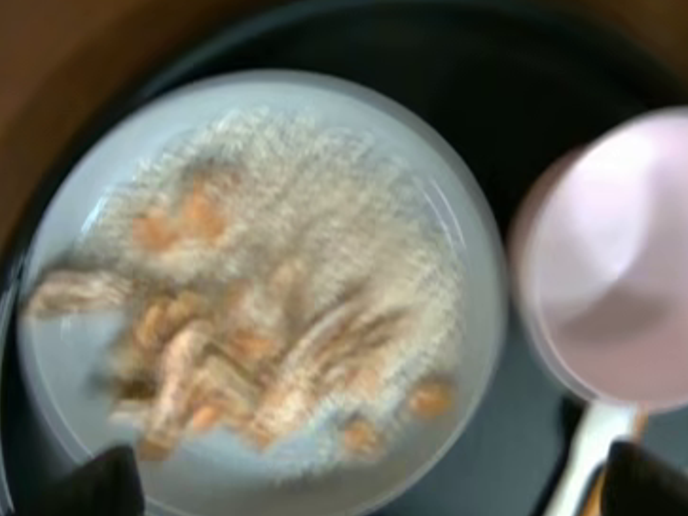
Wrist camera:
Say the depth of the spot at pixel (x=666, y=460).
Around 31.0 cm

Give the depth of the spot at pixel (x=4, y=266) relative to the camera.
Around 22.7 cm

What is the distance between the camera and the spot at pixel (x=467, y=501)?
Around 29.7 cm

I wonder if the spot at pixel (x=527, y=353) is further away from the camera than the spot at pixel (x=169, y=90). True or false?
True

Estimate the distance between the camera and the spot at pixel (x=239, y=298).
Around 23.9 cm

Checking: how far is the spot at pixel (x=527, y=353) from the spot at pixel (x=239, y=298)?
Around 13.9 cm

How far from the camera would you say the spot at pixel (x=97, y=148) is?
Around 22.4 cm

